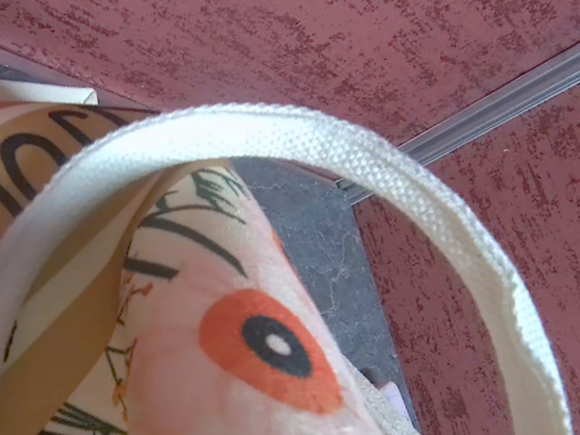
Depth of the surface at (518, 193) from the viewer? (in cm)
84.1 centimetres or so.
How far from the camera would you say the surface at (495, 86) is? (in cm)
Approximately 82.8 centimetres.
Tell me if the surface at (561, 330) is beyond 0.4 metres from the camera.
Yes.
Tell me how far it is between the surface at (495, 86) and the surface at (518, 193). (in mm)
It comes to 134 millimetres.
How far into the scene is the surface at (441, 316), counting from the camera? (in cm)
86.0 centimetres from the camera.
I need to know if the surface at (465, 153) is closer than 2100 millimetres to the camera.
Yes.
